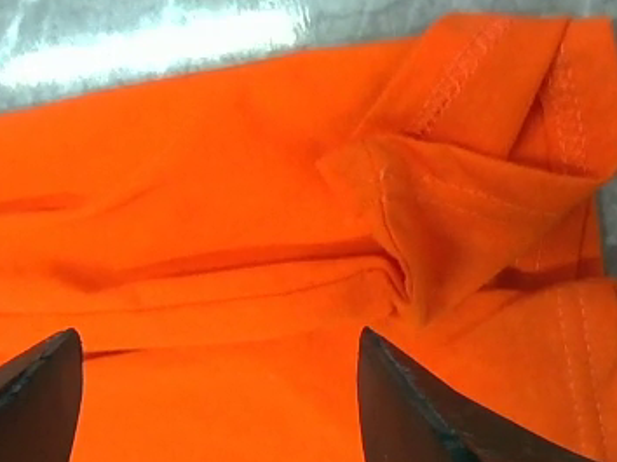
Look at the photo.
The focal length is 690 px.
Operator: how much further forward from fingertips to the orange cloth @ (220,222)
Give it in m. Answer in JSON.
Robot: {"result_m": 0.077}
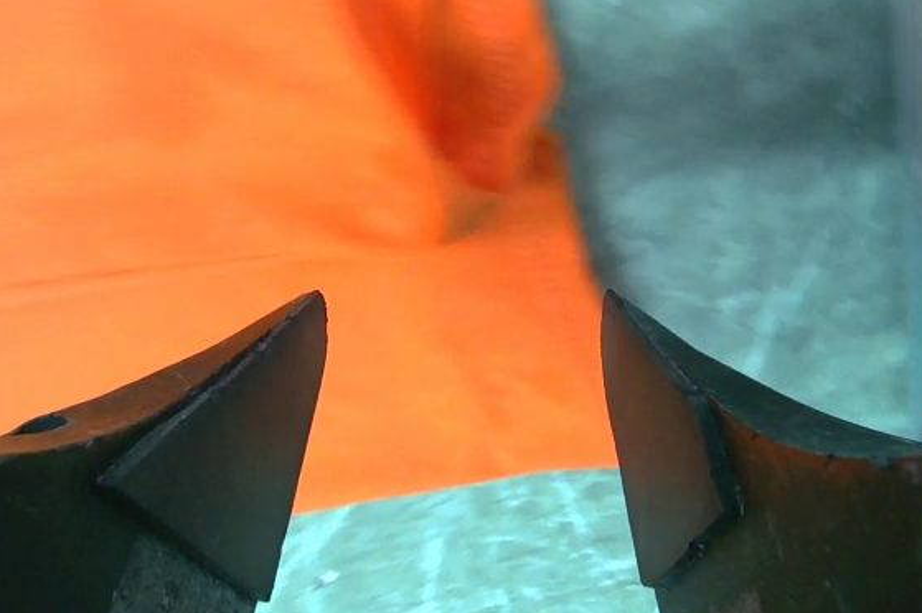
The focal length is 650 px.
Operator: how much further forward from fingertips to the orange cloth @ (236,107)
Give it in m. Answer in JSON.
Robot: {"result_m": 0.071}
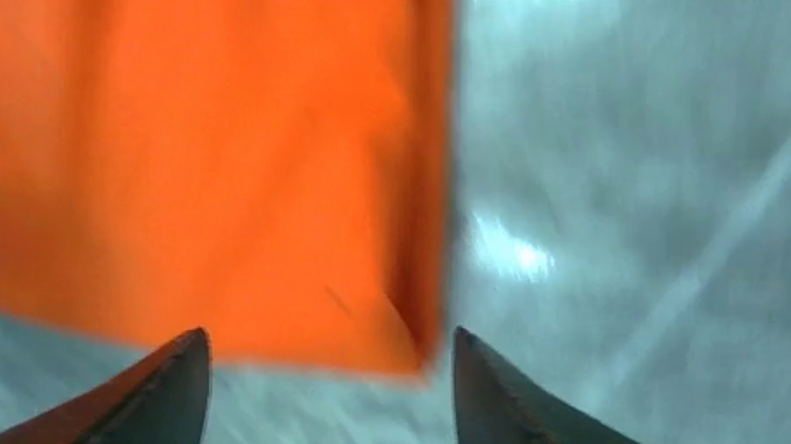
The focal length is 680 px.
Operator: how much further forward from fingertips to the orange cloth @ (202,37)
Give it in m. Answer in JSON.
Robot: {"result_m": 0.122}
